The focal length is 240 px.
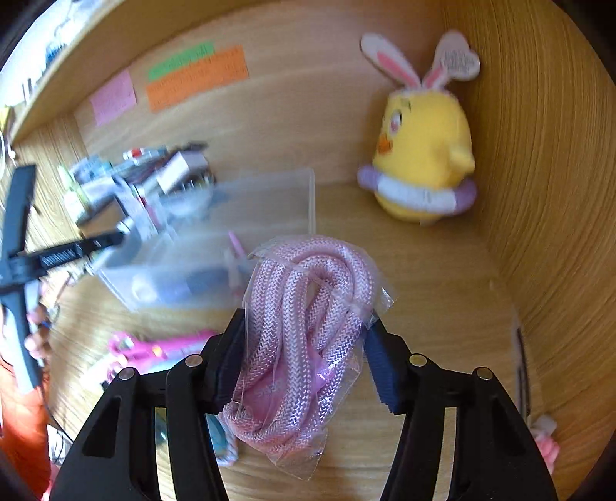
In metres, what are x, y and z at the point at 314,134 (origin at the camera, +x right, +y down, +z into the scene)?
(0.018, -0.204, 0.365)

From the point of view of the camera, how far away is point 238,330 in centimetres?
9.2

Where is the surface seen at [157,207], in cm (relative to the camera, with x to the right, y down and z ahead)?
(-23.5, -7.8, 32.6)

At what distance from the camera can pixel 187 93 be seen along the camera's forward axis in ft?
1.029

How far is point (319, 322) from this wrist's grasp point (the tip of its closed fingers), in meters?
0.029

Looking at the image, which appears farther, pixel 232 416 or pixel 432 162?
pixel 432 162

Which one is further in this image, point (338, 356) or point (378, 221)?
point (378, 221)

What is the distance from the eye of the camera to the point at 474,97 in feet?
0.633

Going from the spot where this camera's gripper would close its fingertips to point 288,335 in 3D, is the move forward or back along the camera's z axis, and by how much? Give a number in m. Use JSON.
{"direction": "back", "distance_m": 0.032}

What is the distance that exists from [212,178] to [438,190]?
358 mm

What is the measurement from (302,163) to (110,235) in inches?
12.88

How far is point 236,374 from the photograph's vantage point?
8.1 centimetres

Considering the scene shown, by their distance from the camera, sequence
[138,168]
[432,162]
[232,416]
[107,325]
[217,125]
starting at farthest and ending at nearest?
[217,125] → [138,168] → [107,325] → [432,162] → [232,416]

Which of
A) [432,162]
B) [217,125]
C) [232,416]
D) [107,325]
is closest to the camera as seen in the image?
[232,416]

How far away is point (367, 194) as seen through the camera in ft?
1.225

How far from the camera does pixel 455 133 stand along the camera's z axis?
0.195m

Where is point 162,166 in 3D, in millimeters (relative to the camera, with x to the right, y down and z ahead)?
(-241, -151, 333)

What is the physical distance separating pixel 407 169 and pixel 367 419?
0.819 ft

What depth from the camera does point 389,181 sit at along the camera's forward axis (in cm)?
24.4

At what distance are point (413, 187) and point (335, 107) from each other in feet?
0.672

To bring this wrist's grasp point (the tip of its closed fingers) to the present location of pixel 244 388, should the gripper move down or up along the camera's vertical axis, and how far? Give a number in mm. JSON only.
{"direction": "down", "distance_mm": 24}

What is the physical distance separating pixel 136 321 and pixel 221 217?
20.0 cm

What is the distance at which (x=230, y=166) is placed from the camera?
0.414 m

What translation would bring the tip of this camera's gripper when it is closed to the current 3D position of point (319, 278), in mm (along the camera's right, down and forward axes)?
(6, -26, -21)

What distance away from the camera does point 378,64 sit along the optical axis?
25.4 cm

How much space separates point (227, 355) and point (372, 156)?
1.307 ft
